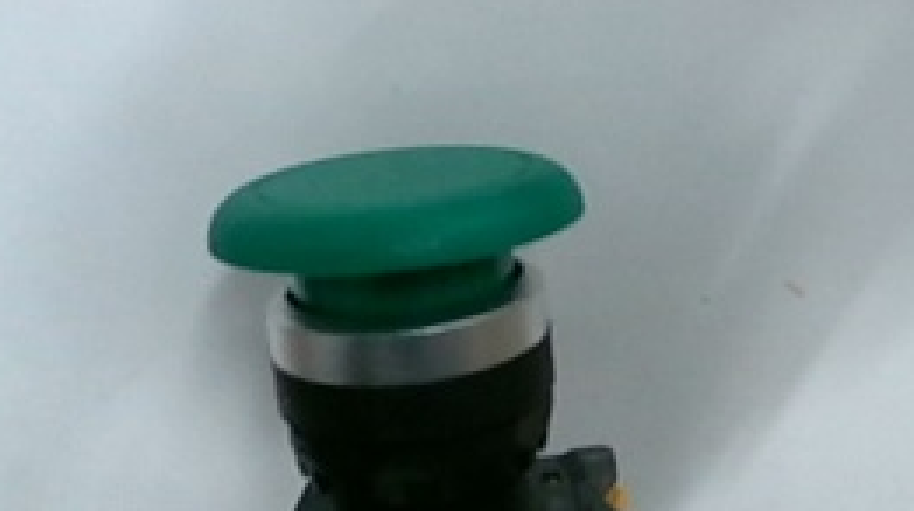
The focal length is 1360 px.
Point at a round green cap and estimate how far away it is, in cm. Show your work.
Position in the image: (393, 236)
Edges: (220, 257), (575, 218)
Span in pixels = √((575 - 220)² + (257 - 218)²) = 357 px
Physical span ≈ 3.8 cm
Distance from the camera = focal length × physical span / span in pixels = 1360 × 3.8 / 357 = 14.5 cm
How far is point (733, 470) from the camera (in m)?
0.197
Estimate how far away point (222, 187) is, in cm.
17.3
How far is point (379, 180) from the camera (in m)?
0.150
